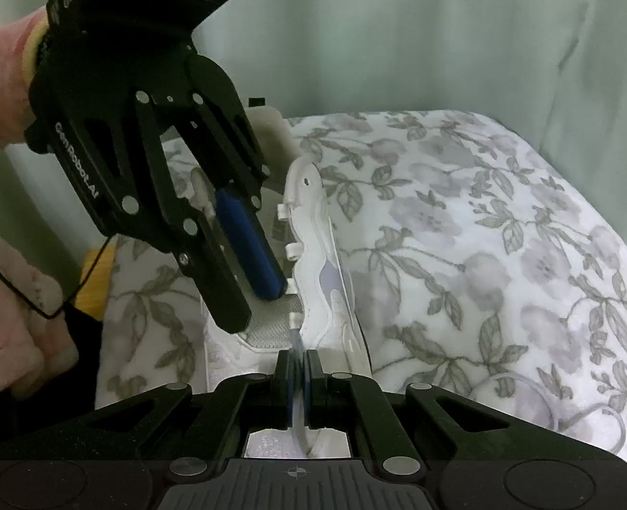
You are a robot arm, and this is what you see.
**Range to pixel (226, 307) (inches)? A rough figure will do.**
approximately 6 in

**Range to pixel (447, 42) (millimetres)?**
approximately 473 mm

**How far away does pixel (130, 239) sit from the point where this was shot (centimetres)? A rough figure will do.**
approximately 31 cm

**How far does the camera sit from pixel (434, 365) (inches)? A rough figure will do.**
approximately 9 in

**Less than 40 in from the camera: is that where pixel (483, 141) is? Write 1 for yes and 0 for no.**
1

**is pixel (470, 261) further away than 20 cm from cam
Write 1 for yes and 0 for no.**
1

